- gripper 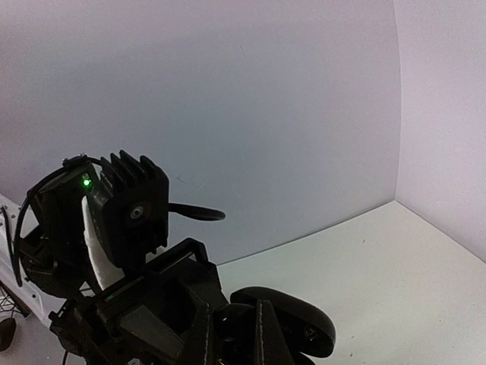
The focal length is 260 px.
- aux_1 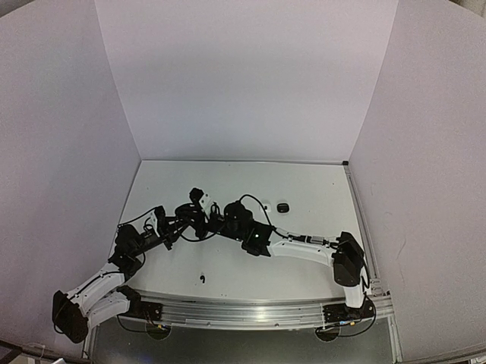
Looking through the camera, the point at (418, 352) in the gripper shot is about 29 cm away.
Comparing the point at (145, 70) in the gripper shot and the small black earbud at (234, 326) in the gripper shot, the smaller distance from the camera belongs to the small black earbud at (234, 326) in the gripper shot.
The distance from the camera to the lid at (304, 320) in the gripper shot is 10 cm.
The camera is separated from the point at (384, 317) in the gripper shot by 37 cm.
